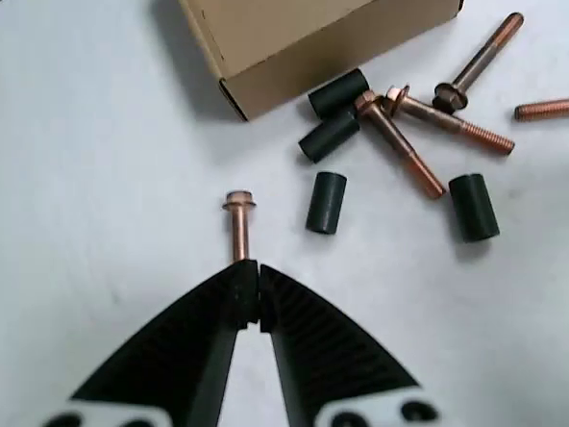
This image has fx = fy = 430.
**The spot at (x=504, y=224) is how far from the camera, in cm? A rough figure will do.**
23 centimeters

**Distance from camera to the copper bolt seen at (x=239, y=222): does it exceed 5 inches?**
yep

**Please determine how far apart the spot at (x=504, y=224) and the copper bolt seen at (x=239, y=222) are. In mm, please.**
146 millimeters

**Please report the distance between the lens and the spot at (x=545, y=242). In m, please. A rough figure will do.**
0.23 meters

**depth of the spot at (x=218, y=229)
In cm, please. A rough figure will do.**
27 centimeters

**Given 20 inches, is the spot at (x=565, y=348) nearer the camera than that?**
yep

